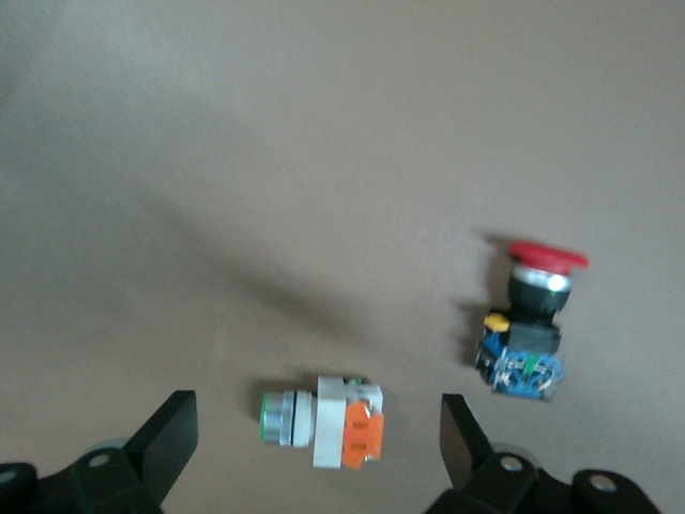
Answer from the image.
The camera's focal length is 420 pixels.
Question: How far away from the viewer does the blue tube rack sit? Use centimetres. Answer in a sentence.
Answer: I can't tell, because I don't see any blue tube rack.

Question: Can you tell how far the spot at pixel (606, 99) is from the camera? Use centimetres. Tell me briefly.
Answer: Estimated at 21.9 centimeters.

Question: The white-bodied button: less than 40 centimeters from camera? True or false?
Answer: true

